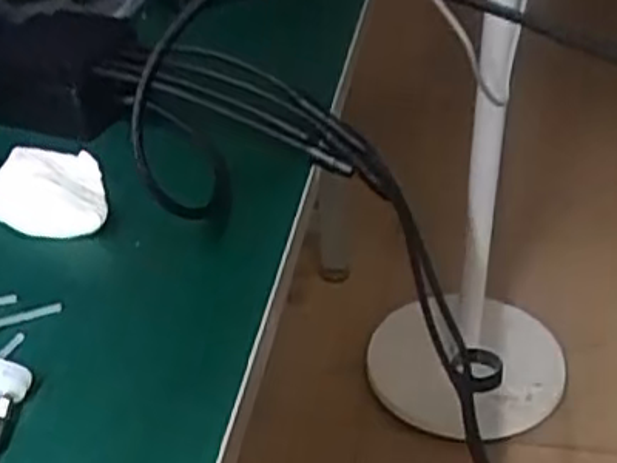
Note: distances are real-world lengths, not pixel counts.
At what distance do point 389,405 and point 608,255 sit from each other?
1.110 feet

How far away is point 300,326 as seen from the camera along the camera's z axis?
4.415 ft

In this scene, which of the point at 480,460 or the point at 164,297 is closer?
the point at 164,297

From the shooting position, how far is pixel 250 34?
2.065ft

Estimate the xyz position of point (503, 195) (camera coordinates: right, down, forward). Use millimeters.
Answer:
(252, -47, 1115)

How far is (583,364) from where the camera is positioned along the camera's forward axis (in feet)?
3.781

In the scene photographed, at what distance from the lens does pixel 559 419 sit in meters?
1.162

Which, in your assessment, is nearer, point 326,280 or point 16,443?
point 16,443

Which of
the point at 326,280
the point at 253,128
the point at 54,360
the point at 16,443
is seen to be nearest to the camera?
the point at 16,443

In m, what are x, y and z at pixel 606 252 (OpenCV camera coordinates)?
(0.380, 0.027, 1.101)

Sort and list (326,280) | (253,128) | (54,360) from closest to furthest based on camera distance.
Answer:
1. (54,360)
2. (253,128)
3. (326,280)

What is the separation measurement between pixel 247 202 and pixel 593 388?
87.0 cm

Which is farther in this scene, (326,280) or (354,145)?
(326,280)

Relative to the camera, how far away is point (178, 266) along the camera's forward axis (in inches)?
16.49

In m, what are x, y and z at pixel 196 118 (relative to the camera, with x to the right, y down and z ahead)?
(-0.062, -0.062, 0.473)

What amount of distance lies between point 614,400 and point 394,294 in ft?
1.148

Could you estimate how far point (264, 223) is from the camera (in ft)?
1.416

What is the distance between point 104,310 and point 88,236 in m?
0.048

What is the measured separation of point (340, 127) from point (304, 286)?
0.834 meters

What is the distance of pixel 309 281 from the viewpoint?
1.285 meters

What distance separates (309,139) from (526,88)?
0.432 m

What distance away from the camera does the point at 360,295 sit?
4.337ft

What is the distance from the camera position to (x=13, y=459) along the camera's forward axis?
1.052 feet
